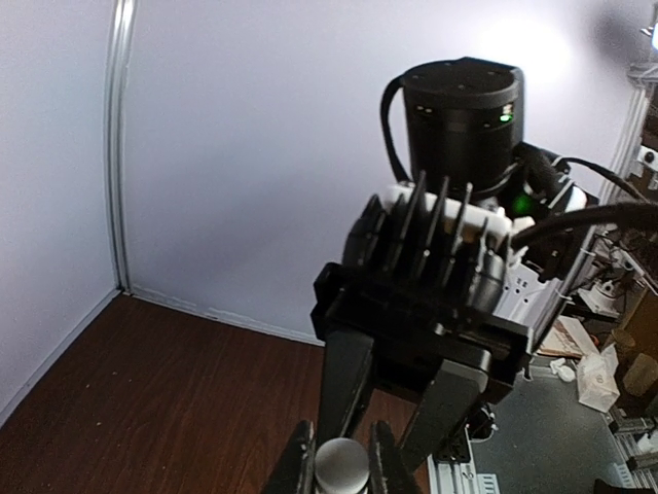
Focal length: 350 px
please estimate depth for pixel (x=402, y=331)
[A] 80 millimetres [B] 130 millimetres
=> [B]
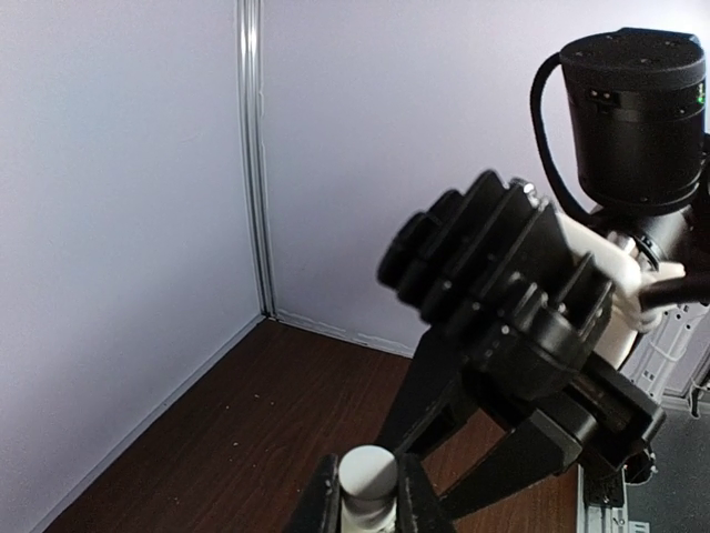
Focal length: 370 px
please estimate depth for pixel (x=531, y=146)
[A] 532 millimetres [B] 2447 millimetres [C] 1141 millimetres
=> [A]
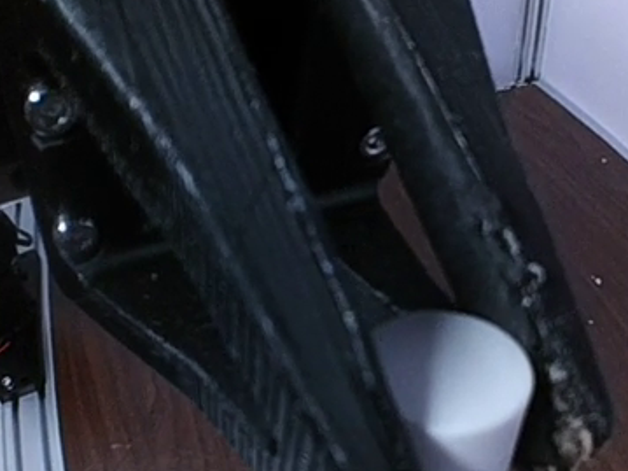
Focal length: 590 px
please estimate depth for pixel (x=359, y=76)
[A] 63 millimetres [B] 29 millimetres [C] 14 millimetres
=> [A]
